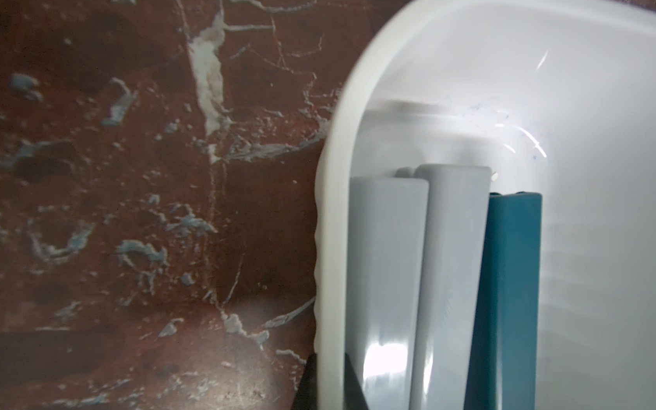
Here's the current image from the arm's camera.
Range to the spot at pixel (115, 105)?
Around 9.5 centimetres.
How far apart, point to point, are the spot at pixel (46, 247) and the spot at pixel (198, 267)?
I'd say 4.9 centimetres.
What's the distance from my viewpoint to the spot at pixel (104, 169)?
9.5 centimetres from the camera.
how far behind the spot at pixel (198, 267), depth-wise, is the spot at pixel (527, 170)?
Close to 4.4 centimetres.
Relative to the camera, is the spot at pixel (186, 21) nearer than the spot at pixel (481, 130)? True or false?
True
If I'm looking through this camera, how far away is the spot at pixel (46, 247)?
Maybe 9.0 centimetres.
